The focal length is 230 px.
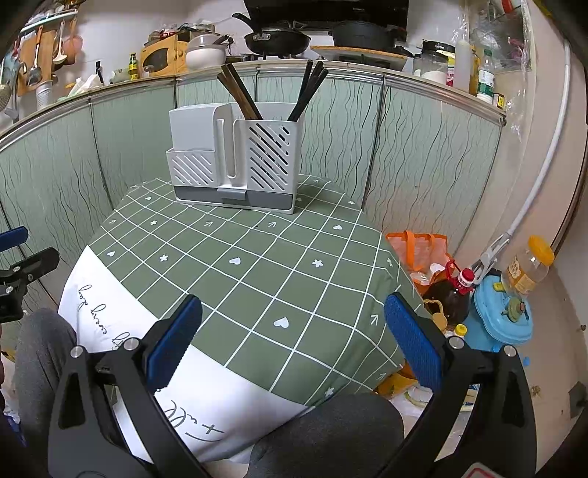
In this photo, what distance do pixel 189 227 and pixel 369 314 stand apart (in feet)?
0.972

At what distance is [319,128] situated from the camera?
70.9 centimetres

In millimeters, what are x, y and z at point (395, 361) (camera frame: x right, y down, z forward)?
(143, 174, 253)

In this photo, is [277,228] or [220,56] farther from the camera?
[220,56]

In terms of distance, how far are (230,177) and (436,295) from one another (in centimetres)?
56.9

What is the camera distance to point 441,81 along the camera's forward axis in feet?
1.573

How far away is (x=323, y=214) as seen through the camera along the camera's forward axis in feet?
1.314

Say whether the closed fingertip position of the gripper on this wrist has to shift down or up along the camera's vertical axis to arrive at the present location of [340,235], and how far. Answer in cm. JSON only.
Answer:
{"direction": "up", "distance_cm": 3.6}

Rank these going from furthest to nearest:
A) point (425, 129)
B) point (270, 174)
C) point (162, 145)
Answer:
point (162, 145)
point (425, 129)
point (270, 174)

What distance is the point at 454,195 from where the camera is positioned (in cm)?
62.7

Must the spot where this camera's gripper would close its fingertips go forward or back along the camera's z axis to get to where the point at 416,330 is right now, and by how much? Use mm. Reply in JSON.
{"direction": "back", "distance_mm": 51}

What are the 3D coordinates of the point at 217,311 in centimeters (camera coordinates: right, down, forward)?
(-8.1, 8.4, 22.9)

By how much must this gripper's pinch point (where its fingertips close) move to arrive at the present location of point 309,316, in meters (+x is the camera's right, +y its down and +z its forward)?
(0.018, 0.051, 0.104)

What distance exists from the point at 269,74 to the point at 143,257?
0.719 m

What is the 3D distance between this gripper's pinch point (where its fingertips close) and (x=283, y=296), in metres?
0.129

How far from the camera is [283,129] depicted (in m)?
0.300

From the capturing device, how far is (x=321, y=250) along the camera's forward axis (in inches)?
12.61

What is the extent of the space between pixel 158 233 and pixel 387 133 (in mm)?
677

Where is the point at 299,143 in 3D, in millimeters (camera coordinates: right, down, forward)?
(12, -140, 329)

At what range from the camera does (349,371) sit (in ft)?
0.681

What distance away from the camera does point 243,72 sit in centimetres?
67.1

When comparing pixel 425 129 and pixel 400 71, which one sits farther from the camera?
pixel 400 71

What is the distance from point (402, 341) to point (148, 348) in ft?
0.352

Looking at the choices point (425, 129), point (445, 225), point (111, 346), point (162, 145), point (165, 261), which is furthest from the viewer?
point (162, 145)

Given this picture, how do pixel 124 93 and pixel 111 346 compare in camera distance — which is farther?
pixel 124 93

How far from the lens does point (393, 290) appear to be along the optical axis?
0.886 feet

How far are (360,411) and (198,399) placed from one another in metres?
0.150
